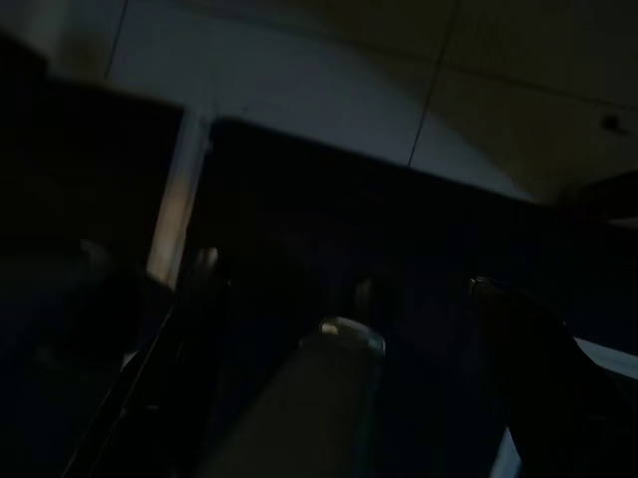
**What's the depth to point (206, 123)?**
About 742mm from the camera.

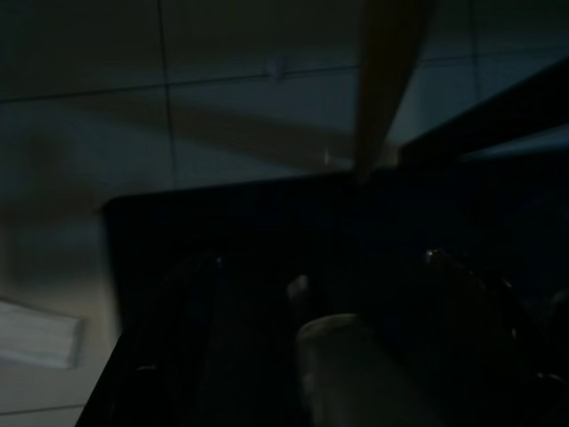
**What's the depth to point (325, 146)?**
About 654mm from the camera.

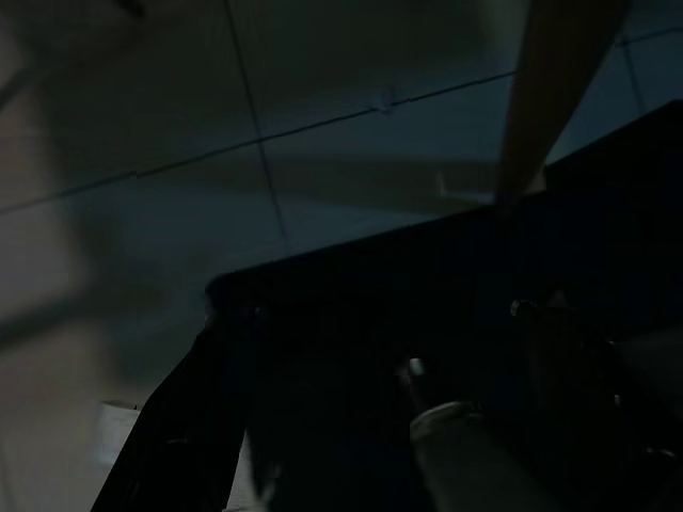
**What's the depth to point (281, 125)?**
About 681mm from the camera.

